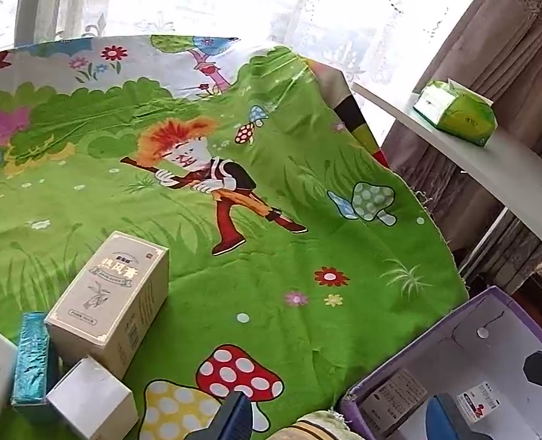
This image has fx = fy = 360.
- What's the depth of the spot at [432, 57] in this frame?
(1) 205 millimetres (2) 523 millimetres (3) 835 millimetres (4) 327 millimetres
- 3
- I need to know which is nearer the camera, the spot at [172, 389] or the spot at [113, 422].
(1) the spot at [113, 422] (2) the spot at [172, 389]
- 1
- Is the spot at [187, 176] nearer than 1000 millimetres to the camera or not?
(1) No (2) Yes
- 2
